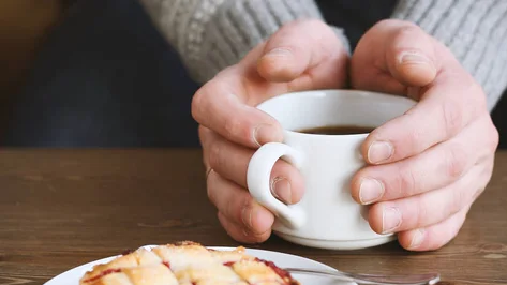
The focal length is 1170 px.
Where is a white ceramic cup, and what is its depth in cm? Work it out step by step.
Location: (322, 165)
Endpoints: (309, 244), (334, 90)
Span in the image = √((334 − 309)² + (244 − 90)²) = 156 px
True span ≈ 8.3 cm
Depth = focal length × true span / span in the image = 1170 × 8.3 / 156 = 62.2 cm
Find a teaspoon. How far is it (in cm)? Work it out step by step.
Location: (375, 278)
Endpoints: (284, 269), (438, 281)
Span in the image = √((438 − 284)² + (281 − 269)²) = 154 px
True span ≈ 7.7 cm
Depth = focal length × true span / span in the image = 1170 × 7.7 / 154 = 58.5 cm
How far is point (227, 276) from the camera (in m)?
0.515
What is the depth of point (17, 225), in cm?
67.9
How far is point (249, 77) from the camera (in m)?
0.707
